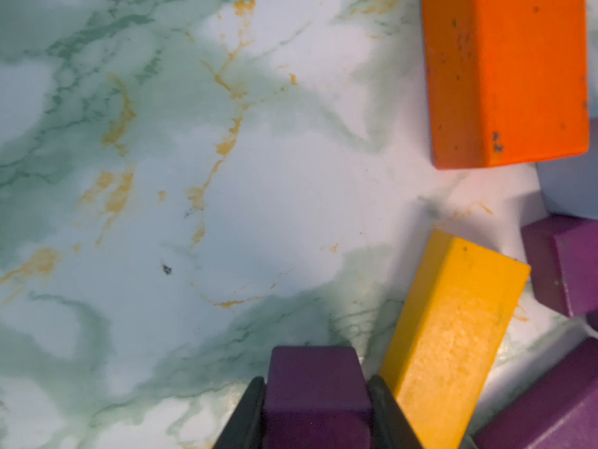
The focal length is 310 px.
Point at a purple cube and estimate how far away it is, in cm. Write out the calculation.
Location: (316, 405)
Edge pixels: (265, 427), (370, 427)
Apparent span = 370 - 265 = 105 px
Actual span ≈ 2.6 cm
Distance from the camera = focal length · actual span / apparent span = 310 · 2.6 / 105 = 7.7 cm
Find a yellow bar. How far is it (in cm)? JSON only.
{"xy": [467, 286], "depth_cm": 9.6}
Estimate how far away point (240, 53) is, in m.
0.10
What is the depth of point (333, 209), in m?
0.10
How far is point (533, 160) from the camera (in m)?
0.08
